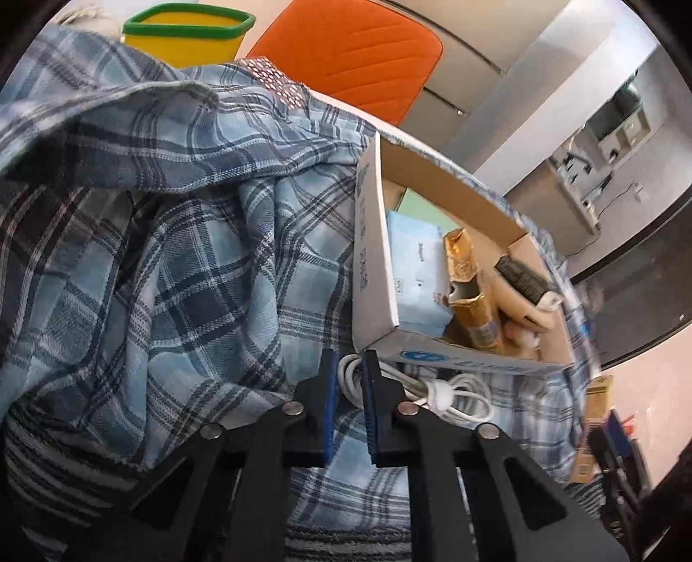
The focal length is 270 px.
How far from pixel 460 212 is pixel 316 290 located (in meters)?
0.21

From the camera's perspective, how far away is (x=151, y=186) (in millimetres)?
77

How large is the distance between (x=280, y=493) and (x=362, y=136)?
30.8cm

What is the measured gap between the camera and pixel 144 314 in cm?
8.7

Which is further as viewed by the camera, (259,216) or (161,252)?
(259,216)

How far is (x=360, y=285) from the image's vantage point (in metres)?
0.15

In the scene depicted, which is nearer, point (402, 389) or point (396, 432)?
point (396, 432)

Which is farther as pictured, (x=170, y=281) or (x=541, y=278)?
(x=541, y=278)

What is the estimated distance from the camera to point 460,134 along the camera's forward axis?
48.92 inches

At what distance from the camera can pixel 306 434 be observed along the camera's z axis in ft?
0.23

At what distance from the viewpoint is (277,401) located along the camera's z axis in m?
0.10

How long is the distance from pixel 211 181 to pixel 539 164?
1.41 metres

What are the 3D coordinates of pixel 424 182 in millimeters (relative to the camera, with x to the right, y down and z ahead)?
(79, -106, 242)

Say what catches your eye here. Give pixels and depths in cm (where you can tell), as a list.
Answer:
- white cable coil (437, 391)
- plaid shirt (182, 268): 11.8 cm
- orange chair (346, 56)
- cardboard box (372, 260): 13.8 cm

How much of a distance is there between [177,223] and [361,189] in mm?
129

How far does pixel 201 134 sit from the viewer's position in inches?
4.44

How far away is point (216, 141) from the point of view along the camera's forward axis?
0.12m

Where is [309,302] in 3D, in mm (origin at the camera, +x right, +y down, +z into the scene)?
(-19, 8, 145)
